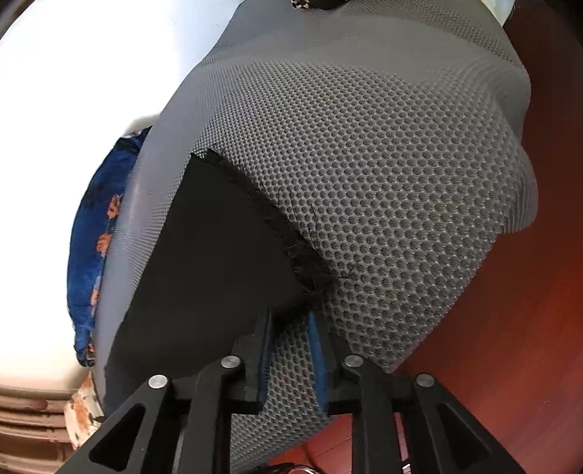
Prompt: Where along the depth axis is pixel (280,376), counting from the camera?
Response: 12.2 cm

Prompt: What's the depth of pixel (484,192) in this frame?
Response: 8.4 cm

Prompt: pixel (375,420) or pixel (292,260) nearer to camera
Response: pixel (375,420)

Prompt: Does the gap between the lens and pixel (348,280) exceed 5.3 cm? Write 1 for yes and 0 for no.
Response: 1

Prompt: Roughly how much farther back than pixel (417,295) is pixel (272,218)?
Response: 5.3 cm

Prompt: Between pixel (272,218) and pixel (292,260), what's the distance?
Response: 3.2 cm

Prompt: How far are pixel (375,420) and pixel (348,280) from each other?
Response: 7.5 cm

